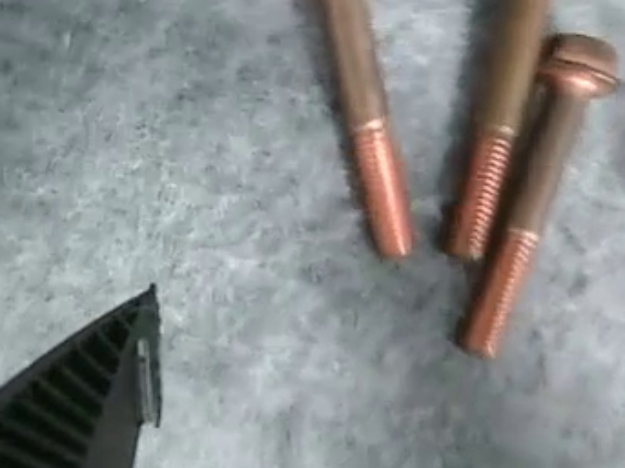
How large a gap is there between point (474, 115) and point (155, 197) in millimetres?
80

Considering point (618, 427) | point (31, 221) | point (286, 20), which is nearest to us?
point (31, 221)

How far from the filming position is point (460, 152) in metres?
0.197

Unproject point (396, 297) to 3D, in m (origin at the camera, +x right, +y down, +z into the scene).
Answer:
(0.019, 0.014, 0.189)

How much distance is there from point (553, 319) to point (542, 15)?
0.072 metres

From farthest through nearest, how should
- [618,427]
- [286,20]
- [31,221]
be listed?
[618,427] → [286,20] → [31,221]

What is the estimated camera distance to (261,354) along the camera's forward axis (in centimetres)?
17.5

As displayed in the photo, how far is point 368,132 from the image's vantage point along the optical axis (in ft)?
0.581

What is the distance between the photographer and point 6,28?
15.2 centimetres

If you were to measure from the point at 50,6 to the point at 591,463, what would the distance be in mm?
164

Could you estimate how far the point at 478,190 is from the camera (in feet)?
0.625

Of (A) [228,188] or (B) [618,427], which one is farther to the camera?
(B) [618,427]

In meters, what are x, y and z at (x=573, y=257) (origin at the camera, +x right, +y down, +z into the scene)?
(0.063, 0.005, 0.210)

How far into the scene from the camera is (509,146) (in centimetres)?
19.2

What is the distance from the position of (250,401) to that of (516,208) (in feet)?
0.244

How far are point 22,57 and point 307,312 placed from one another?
7.9cm

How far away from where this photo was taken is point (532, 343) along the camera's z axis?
205 mm

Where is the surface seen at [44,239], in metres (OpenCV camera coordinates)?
(-0.052, 0.001, 0.154)

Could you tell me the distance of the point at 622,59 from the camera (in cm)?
22.0

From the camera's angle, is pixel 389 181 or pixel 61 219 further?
pixel 389 181

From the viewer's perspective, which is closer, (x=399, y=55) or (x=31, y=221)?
(x=31, y=221)

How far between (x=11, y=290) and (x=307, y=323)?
0.063 m

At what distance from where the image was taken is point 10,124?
15.2 centimetres
